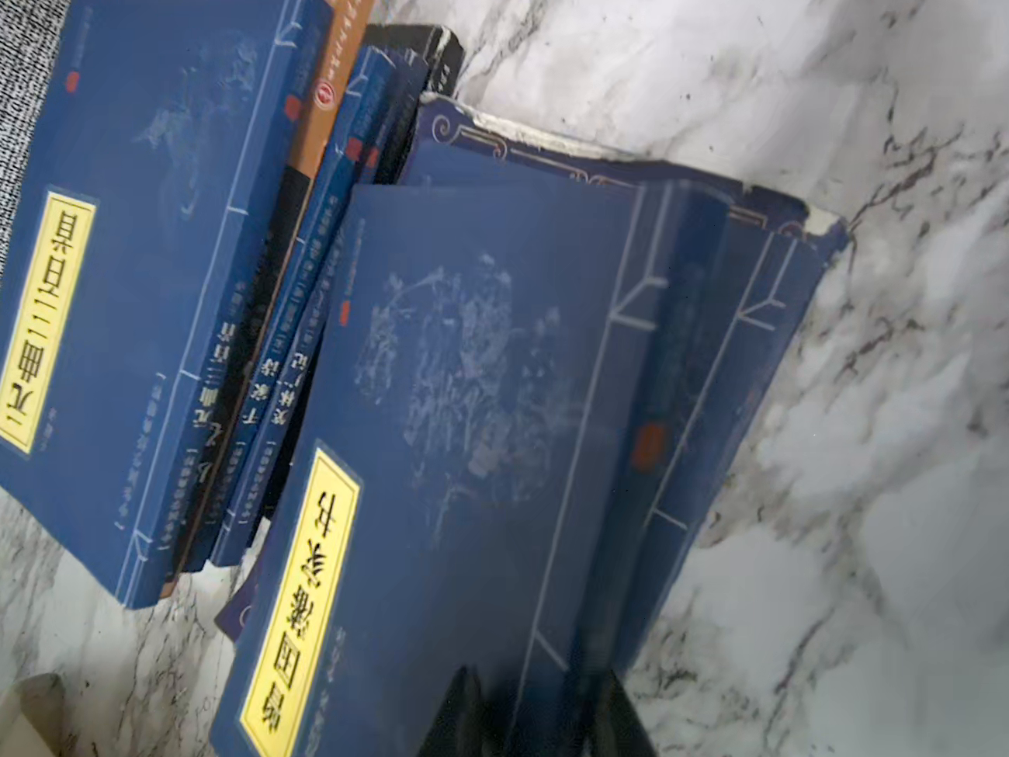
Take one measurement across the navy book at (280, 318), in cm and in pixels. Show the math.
Physical size ≈ 17.7 cm
Opposite edges: (185, 568), (383, 52)
Size in the image = √((383 − 185)² + (568 − 52)²) = 553 px
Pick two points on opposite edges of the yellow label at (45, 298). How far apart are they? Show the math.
Physical size ≈ 9.3 cm
Opposite edges: (8, 442), (72, 198)
Size in the image = √((72 − 8)² + (442 − 198)²) = 252 px
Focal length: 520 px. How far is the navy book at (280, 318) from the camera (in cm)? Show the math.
Depth = focal length × physical size ÷ size in the image = 520 × 17.7 ÷ 553 = 16.6 cm
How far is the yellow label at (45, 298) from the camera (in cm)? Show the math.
Depth = focal length × physical size ÷ size in the image = 520 × 9.3 ÷ 252 = 19.2 cm
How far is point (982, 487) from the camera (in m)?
0.121
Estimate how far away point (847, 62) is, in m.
0.150
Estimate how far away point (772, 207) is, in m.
0.138
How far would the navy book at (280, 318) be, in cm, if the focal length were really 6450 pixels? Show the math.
Depth = focal length × physical size ÷ size in the image = 6450 × 17.7 ÷ 553 = 206.4 cm
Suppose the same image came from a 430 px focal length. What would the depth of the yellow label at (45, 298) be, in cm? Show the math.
Depth = focal length × physical size ÷ size in the image = 430 × 9.3 ÷ 252 = 15.9 cm
